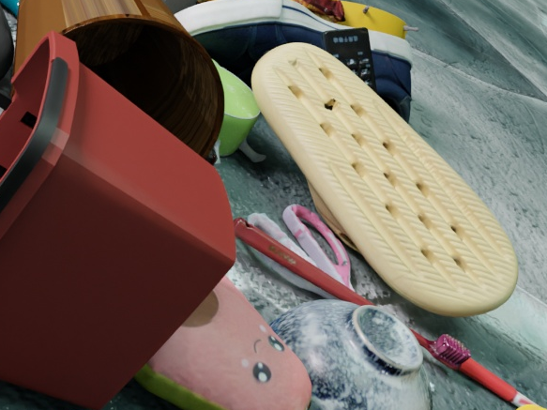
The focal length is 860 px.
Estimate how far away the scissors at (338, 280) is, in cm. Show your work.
Opposite edges: (245, 221), (428, 351)
Actual size across the view ≈ 15.5 cm
Size in pixels = √((428 - 245)² + (351 - 221)²) = 224 px
Depth = focal length · actual size / size in pixels = 860 · 15.5 / 224 = 59.5 cm
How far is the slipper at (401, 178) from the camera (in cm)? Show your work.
Opposite edges: (258, 60), (498, 307)
Actual size across the view ≈ 27.2 cm
Size in pixels = √((498 - 258)² + (307 - 60)²) = 344 px
Depth = focal length · actual size / size in pixels = 860 · 27.2 / 344 = 68.0 cm
